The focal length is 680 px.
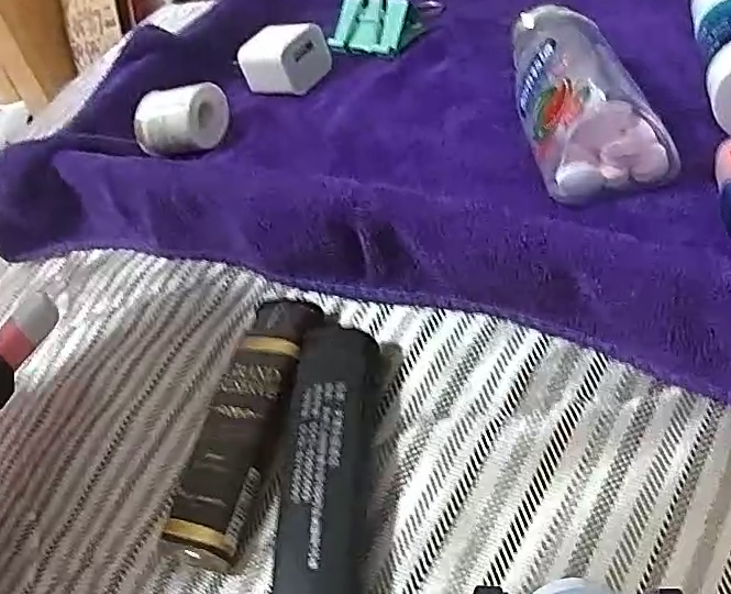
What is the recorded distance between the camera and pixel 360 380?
0.165 metres

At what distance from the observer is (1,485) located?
0.207 meters

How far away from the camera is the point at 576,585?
96mm

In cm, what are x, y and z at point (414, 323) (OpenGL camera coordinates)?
(1.3, -0.7, -18.4)

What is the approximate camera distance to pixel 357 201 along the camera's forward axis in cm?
16.8

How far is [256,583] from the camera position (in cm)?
15.0

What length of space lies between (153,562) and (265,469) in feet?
0.134

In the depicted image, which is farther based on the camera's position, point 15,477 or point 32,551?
point 15,477

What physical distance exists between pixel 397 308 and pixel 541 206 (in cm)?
5.2

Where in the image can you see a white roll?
(183, 118)

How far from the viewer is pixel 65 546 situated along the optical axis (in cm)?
17.9

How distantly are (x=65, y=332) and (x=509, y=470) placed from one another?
0.183 meters

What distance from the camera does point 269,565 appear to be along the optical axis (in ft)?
0.497

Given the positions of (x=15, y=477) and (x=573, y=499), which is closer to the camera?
(x=573, y=499)

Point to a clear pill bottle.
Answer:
[593, 112]

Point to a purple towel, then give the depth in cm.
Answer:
[455, 217], 15.3 cm

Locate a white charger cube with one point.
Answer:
(285, 59)

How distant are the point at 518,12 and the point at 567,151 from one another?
136 mm

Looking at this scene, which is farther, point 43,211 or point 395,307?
point 43,211

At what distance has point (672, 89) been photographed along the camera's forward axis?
216mm

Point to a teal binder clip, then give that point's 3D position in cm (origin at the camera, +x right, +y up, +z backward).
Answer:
(375, 21), at (-0.3, 12.3, -28.8)

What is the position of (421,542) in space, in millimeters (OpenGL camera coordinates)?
(11, -54, -142)
